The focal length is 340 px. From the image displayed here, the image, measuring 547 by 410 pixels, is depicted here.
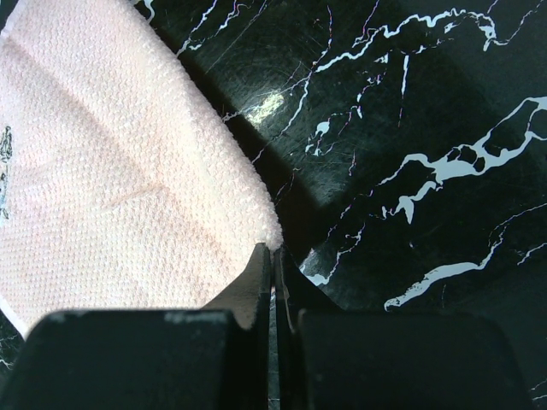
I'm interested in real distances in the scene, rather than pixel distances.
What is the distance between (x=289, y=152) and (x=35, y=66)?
0.18 m

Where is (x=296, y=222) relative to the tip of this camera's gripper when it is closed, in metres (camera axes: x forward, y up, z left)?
(0.033, 0.012, -0.012)

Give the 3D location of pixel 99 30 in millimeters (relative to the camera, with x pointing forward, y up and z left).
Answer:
(200, 108, 107)

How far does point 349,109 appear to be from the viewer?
0.17 m

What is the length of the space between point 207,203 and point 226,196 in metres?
0.02

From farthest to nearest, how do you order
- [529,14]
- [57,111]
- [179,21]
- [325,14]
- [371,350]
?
1. [57,111]
2. [179,21]
3. [325,14]
4. [529,14]
5. [371,350]

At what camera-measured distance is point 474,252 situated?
15.5 centimetres

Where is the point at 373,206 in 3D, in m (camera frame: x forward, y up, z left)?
(0.167, 0.001, -0.049)

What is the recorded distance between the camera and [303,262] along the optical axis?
0.18 m

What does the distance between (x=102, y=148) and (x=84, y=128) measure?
0.060 feet

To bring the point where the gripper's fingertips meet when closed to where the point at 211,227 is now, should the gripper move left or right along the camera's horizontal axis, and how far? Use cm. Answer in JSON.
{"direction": "left", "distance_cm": 3.5}

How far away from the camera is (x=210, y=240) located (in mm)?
189

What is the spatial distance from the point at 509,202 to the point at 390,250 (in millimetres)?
56

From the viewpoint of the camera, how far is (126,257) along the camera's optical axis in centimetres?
21.3

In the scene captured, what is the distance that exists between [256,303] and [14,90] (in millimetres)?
246

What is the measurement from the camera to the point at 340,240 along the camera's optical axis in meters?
0.18

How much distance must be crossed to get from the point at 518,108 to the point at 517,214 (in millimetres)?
46

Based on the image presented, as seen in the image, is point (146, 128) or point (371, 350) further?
point (146, 128)

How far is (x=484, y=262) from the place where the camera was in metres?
0.15

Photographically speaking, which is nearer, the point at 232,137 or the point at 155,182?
the point at 232,137

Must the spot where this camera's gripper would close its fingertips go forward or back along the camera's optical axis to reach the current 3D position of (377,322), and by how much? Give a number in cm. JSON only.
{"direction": "back", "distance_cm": 11.6}

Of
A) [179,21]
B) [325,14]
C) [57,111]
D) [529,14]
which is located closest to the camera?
[529,14]

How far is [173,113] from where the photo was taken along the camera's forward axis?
18.3 centimetres

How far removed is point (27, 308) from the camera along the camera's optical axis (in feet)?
0.83

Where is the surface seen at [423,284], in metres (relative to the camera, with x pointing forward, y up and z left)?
(0.165, -0.038, -0.072)

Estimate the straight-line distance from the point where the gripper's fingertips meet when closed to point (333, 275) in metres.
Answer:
0.05

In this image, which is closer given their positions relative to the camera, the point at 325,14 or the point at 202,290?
the point at 325,14
